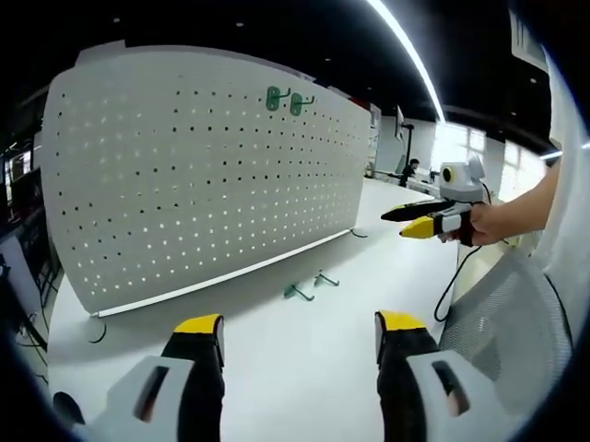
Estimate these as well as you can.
Question: Locate a white bench with one point.
Answer: (277, 368)

Question: From the camera, how far is the upright white pegboard @ (203, 175) (cm)? Number only.
Answer: 24.6

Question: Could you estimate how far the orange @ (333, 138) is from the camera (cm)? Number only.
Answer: Can't see any orange.

Question: Distance from point (175, 217) to point (346, 331) (cm)? Number only.
Answer: 29.6

